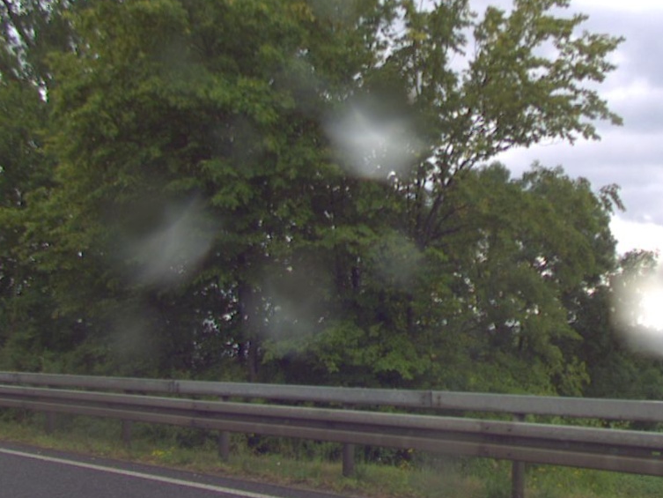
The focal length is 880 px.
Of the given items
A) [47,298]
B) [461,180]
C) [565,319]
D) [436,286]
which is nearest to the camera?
[436,286]

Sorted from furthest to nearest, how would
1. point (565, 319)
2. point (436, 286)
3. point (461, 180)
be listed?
point (565, 319)
point (461, 180)
point (436, 286)

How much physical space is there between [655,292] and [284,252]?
71.6 feet

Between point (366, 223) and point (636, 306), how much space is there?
18.6 meters

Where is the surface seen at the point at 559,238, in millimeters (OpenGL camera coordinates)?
(3509, 157, -13391)

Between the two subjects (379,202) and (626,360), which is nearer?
(379,202)

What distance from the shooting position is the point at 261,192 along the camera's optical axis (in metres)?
13.3

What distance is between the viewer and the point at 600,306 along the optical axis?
28.8 metres

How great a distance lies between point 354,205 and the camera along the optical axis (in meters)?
14.4

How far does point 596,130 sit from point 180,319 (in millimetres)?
8037

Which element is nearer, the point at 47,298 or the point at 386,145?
the point at 386,145

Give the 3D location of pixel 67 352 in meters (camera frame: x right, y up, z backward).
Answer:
(-6.26, -2.39, -21.04)

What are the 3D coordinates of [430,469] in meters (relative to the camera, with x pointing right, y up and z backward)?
(1.55, -3.30, -13.34)

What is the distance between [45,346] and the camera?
21.5 m

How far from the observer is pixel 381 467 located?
43.1 feet

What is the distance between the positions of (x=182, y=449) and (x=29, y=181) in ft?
35.3

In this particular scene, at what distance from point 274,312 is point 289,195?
2.58m

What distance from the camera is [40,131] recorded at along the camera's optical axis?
2047 centimetres

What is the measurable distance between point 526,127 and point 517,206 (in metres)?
1.13

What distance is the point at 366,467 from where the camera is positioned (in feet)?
43.5

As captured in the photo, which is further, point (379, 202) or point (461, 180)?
point (461, 180)

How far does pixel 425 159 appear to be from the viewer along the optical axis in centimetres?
1419

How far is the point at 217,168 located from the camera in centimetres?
1299
